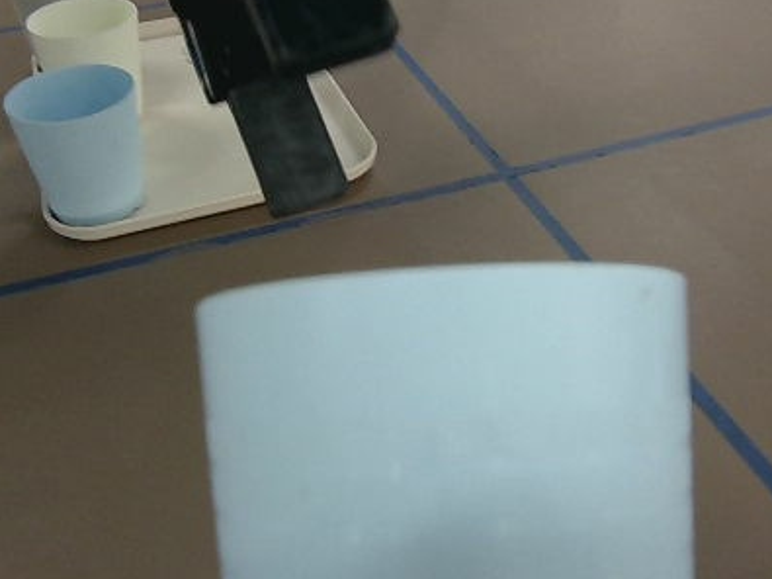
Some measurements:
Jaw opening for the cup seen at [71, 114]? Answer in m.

Close to 0.067 metres.

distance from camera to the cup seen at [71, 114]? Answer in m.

I'd say 0.572 metres.

